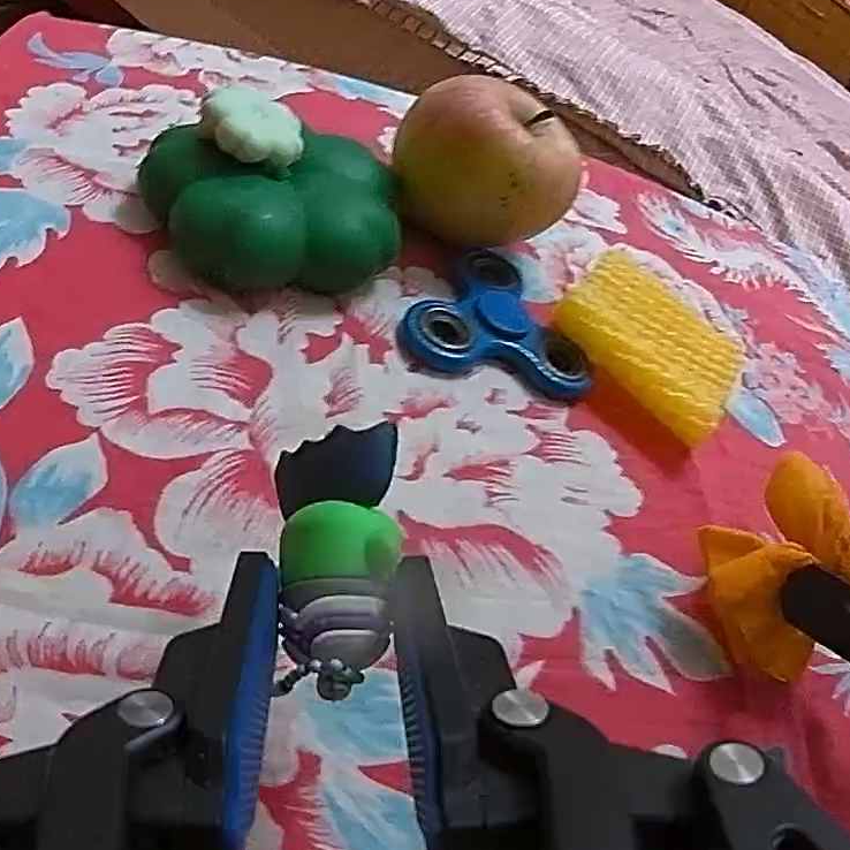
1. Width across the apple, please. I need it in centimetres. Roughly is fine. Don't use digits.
Seven centimetres.
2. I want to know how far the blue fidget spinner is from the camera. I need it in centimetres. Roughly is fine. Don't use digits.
Twenty-four centimetres.
